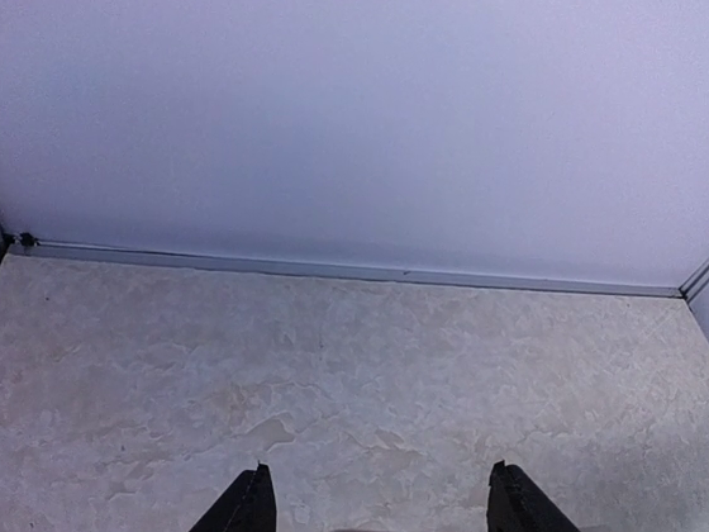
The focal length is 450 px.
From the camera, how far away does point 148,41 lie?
0.335m

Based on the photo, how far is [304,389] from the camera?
422 mm

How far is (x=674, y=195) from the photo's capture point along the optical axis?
1.817 ft

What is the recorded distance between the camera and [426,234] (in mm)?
554

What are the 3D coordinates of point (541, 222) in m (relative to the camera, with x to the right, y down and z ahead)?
(0.249, -0.059, 0.562)

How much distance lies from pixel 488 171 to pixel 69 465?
1.717 feet

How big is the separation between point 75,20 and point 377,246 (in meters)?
0.425

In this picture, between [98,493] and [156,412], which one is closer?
[98,493]

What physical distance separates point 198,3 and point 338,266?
34.6 centimetres

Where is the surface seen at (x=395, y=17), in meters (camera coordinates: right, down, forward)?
(0.034, -0.219, 0.352)

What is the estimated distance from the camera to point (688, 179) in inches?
21.00

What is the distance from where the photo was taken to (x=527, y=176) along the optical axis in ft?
1.650

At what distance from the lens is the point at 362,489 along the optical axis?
0.365 metres

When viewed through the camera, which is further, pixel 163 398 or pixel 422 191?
pixel 422 191

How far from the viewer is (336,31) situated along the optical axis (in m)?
0.357

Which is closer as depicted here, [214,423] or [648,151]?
[214,423]

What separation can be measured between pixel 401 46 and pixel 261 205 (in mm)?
229

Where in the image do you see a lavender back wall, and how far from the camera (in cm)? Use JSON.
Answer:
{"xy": [374, 103], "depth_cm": 41.5}

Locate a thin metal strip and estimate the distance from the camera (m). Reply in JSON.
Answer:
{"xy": [348, 270], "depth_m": 0.557}
